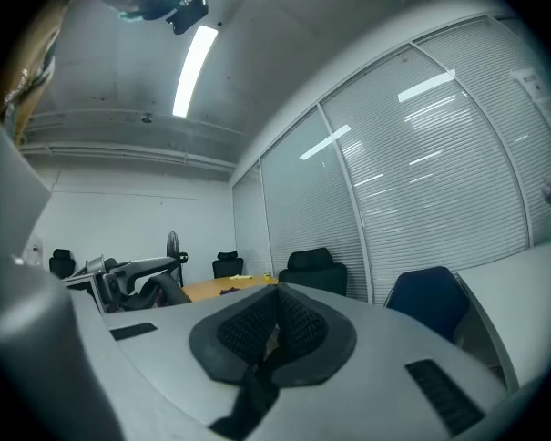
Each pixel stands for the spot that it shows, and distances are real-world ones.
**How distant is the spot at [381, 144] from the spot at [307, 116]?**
848 mm

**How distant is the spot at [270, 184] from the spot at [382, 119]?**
1311 mm

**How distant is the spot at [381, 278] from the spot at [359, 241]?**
294 mm

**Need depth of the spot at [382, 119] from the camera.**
672 mm

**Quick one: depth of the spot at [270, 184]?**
1666 mm

